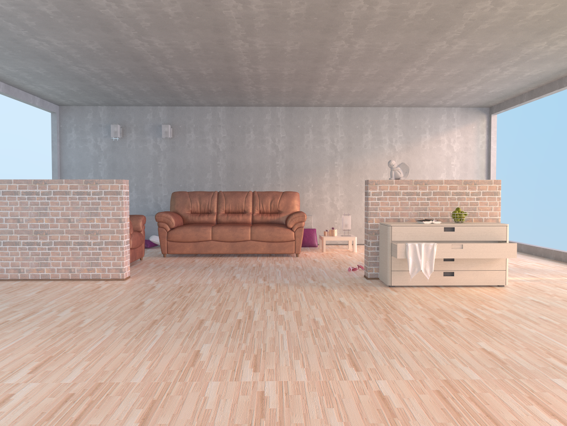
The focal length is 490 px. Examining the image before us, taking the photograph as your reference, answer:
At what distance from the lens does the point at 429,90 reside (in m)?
7.37

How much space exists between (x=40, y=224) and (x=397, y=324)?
12.5ft

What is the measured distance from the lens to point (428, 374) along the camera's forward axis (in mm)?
2449

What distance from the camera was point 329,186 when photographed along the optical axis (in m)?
8.82

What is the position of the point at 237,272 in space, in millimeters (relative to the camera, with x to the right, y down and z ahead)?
(-529, 689, 5684)

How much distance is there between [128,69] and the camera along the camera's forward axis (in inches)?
242

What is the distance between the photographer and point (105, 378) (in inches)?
94.3

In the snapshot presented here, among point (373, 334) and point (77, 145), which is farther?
point (77, 145)

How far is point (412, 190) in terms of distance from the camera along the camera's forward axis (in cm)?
518

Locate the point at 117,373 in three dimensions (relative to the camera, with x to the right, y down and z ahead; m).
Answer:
(-0.83, 0.80, 2.46)

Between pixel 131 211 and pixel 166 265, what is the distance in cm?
286

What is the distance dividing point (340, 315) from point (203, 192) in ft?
15.4

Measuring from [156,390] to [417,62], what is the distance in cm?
496

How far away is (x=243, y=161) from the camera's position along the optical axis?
8.78 m

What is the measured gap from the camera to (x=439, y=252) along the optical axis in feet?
14.9

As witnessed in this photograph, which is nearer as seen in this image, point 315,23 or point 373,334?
point 373,334

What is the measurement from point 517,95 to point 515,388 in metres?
6.61

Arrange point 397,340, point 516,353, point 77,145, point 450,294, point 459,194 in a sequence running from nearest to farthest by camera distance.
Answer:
point 516,353 < point 397,340 < point 450,294 < point 459,194 < point 77,145

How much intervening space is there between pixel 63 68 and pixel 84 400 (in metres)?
5.12

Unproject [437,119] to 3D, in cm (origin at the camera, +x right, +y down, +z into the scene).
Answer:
(277, -168, 882)

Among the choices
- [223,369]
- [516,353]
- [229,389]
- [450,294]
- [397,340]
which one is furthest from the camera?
[450,294]

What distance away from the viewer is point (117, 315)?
3653mm

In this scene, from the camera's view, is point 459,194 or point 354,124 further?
point 354,124
